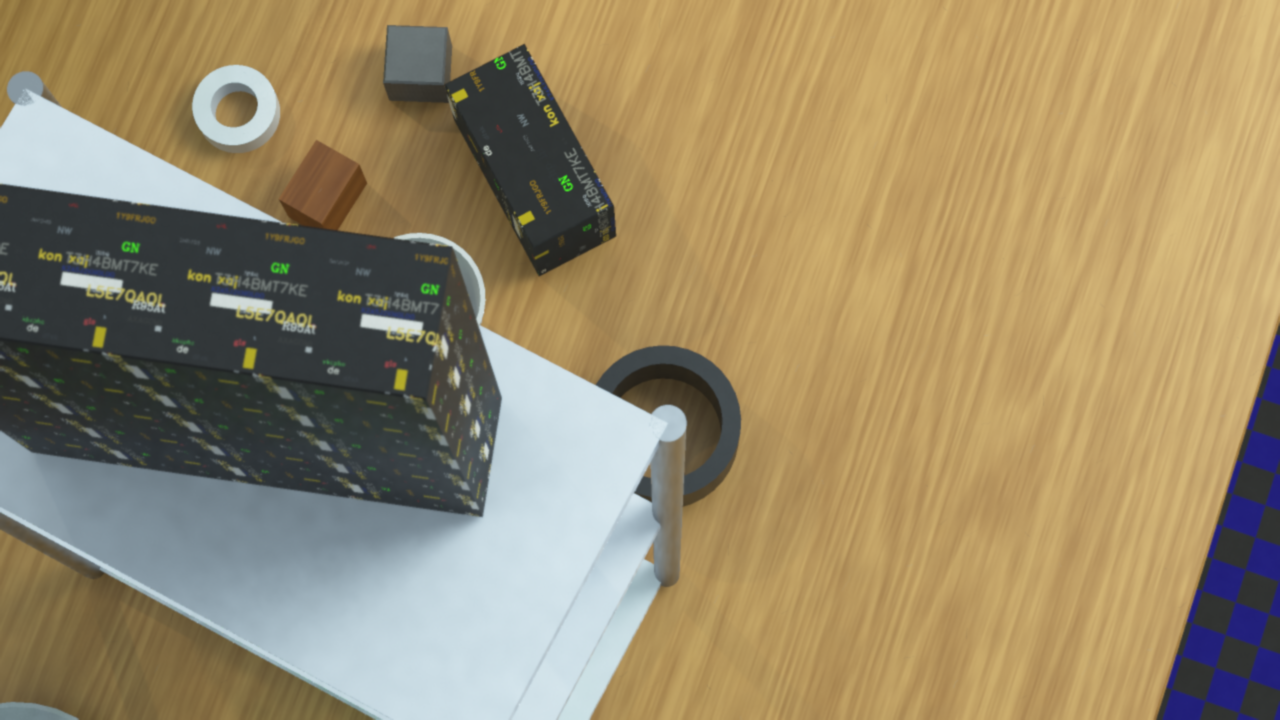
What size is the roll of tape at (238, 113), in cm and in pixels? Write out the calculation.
Physical size ≈ 6.0 cm
Edges: (217, 70), (256, 148)
Size in the image = √((256 - 217)² + (148 - 70)²) = 87 px
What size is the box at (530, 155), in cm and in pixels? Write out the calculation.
Physical size ≈ 14.1 cm
Edges: (481, 65), (583, 253)
Size in the image = √((583 - 481)² + (253 - 65)²) = 214 px
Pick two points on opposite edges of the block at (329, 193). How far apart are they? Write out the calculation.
Physical size ≈ 4.5 cm
Edges: (295, 172), (351, 207)
Size in the image = √((351 - 295)² + (207 - 172)²) = 66 px
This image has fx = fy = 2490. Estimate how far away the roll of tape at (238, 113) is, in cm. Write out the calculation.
Distance = focal length × physical size / size in the image = 2490 × 6.0 / 87 = 171.7 cm
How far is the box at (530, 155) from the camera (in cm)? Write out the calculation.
Distance = focal length × physical size / size in the image = 2490 × 14.1 / 214 = 164.1 cm
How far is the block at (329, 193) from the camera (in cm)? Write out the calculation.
Distance = focal length × physical size / size in the image = 2490 × 4.5 / 66 = 169.8 cm
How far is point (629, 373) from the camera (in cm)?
161.0
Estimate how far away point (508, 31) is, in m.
1.711
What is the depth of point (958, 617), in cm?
162.3
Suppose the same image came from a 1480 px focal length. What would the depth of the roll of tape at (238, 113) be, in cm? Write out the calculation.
Distance = focal length × physical size / size in the image = 1480 × 6.0 / 87 = 102.1 cm
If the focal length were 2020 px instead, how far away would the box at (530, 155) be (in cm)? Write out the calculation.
Distance = focal length × physical size / size in the image = 2020 × 14.1 / 214 = 133.1 cm
